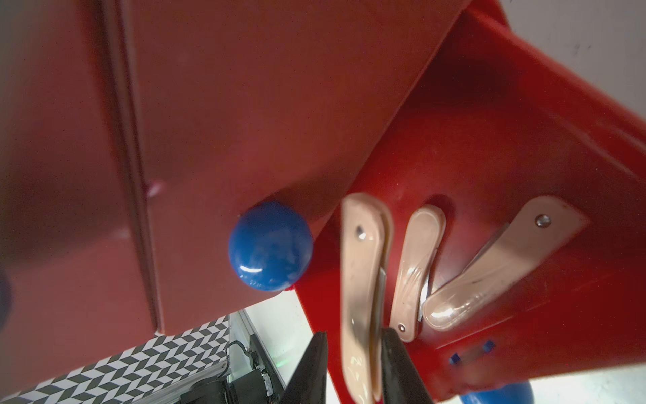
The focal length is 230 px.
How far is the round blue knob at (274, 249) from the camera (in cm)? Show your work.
True span ≈ 2.9 cm
Opposite edges: (235, 227), (306, 267)
Span in pixels = sqrt((306 - 235)^2 + (267 - 227)^2) = 81 px
Distance = focal length * true span / span in pixels = 230 * 2.9 / 81 = 8.2 cm
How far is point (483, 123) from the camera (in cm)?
11.7
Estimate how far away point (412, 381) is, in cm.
6.3
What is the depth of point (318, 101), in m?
0.06
